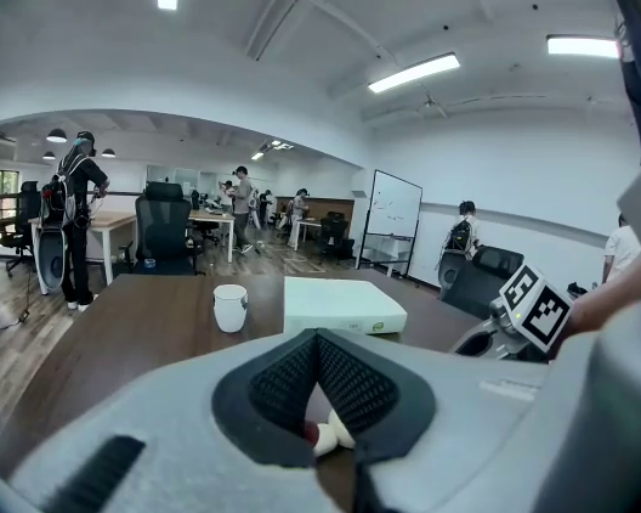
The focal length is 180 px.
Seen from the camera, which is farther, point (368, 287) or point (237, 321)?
point (368, 287)

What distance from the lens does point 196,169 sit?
13.295 ft

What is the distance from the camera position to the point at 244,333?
1.306 feet

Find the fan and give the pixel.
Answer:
[330,432]

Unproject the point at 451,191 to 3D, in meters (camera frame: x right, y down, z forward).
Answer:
(2.177, -1.034, 2.571)

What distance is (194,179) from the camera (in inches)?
162.83

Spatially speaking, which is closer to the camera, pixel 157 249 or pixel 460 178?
pixel 157 249

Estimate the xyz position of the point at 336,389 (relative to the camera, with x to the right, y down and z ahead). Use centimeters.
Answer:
(1.0, 7.5, 9.2)

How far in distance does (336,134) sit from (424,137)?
5.501 ft

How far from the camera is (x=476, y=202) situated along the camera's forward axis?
226.6cm

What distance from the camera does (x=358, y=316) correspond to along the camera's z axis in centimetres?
44.0

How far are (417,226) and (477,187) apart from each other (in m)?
1.222

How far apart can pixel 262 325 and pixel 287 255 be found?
3.449m

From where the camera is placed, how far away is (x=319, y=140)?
297.3 cm

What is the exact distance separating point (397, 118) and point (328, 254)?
10.649 feet

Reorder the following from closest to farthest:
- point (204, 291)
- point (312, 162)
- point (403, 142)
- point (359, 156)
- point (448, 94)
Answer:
point (204, 291) → point (448, 94) → point (403, 142) → point (359, 156) → point (312, 162)

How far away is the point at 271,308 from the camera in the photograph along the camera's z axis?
1.727ft

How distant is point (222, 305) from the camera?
357 mm
